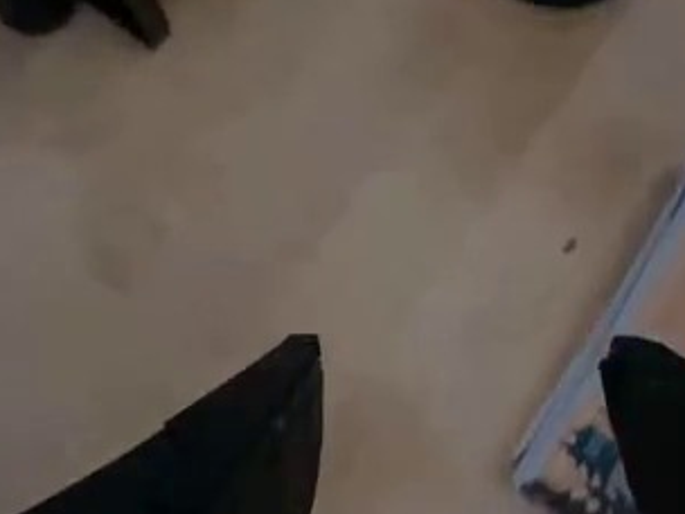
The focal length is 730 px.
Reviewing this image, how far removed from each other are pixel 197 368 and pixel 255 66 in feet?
0.384

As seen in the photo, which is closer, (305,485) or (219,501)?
(219,501)

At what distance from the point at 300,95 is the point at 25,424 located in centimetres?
15.2

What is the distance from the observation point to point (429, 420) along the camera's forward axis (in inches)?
10.35

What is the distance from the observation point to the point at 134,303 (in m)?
0.264

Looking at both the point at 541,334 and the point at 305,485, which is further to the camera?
the point at 541,334

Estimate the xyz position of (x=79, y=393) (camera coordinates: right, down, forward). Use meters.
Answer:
(-0.089, 0.046, 0.257)

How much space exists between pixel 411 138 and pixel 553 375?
0.346ft

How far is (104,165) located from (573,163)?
7.10 inches

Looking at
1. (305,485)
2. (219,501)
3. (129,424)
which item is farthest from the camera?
(129,424)

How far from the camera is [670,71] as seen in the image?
29.9cm

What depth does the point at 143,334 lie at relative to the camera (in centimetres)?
26.2

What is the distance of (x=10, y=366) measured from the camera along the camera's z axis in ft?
0.844

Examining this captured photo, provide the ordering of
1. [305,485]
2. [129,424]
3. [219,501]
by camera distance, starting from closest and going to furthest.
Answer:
1. [219,501]
2. [305,485]
3. [129,424]

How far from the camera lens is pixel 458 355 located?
268 millimetres

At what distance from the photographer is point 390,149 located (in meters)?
0.282

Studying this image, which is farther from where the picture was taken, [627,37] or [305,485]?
[627,37]

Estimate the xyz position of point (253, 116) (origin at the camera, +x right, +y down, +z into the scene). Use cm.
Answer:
(-3.4, -5.4, 28.1)

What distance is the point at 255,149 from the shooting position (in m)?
0.279

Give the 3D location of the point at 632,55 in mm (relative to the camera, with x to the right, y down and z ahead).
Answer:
(123, -86, 299)

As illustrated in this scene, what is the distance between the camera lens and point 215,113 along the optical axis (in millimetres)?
281

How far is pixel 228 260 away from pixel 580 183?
0.461 ft

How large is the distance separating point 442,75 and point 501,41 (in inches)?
1.19
